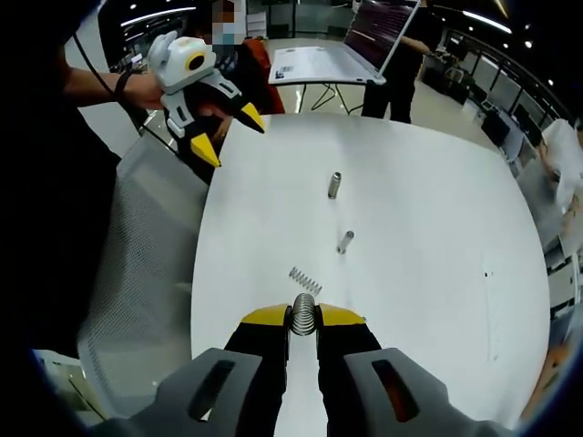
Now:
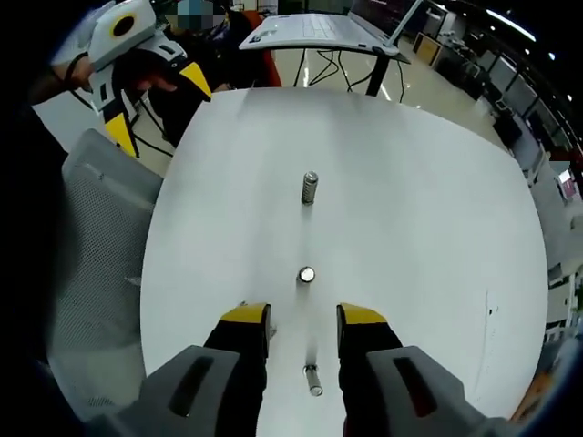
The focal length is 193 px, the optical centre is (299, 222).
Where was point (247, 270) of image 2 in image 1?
[294, 249]
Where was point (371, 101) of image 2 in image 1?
[368, 121]
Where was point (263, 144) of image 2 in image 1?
[292, 160]
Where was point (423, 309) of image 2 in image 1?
[428, 271]
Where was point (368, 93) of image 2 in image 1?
[363, 114]
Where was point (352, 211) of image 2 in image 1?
[365, 203]
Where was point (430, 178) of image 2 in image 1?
[419, 177]
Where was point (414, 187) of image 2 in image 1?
[407, 184]
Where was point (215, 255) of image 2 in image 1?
[267, 241]
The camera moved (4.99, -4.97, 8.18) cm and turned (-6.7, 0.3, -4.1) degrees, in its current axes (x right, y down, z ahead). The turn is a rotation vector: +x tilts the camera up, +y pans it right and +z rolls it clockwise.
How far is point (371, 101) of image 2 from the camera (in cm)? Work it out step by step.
In image 1: (368, 121)
Lens distortion: too large to triangulate
Estimated depth ≈ 34.6 cm
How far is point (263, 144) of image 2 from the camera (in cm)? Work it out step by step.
In image 1: (292, 160)
Lens distortion: too large to triangulate
Estimated depth ≈ 28.1 cm
